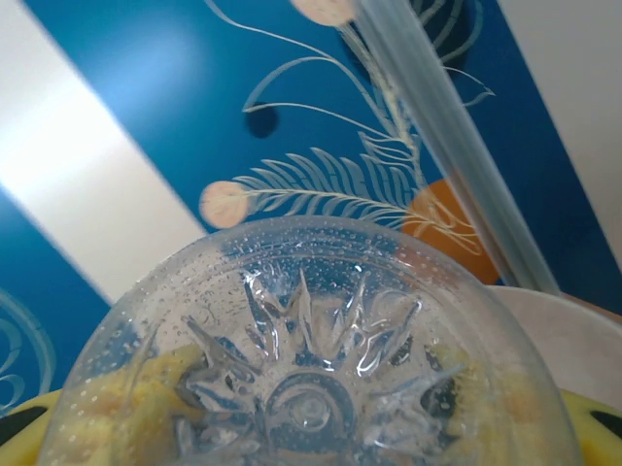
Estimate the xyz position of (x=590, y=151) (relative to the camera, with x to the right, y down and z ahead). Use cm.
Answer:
(21.0, -6.0, 28.2)

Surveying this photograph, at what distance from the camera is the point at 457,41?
0.328 m

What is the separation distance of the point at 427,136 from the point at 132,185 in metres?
0.311

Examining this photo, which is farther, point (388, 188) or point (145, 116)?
point (388, 188)

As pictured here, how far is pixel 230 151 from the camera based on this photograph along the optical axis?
389 millimetres

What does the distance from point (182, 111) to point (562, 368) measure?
1.244 ft

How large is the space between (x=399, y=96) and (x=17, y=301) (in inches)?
17.50

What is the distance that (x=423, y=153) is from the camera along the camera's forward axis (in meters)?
0.424

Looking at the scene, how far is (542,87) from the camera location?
282 mm

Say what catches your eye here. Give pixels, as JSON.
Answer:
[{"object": "held bottle", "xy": [311, 388]}]

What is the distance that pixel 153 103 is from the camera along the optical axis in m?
0.369

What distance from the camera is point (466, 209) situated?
443 mm

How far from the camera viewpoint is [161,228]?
0.391 m

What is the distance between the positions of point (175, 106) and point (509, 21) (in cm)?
29.4

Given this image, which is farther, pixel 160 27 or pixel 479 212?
pixel 479 212

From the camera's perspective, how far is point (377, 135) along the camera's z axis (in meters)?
0.411

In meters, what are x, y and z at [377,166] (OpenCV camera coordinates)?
(0.075, -0.073, 0.417)
